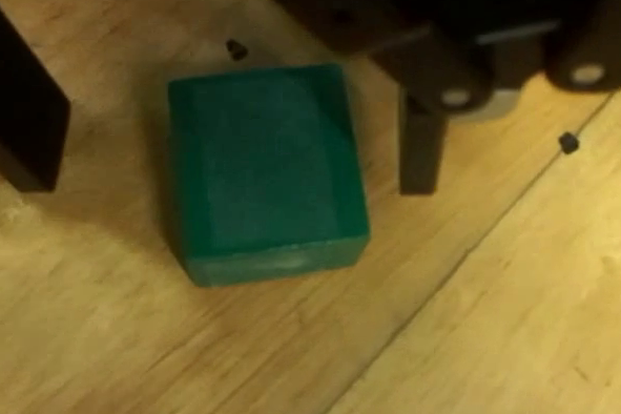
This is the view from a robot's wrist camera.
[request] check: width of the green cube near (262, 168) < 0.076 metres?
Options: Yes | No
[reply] Yes
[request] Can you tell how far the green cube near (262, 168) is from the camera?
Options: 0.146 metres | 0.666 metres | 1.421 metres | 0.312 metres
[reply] 0.146 metres
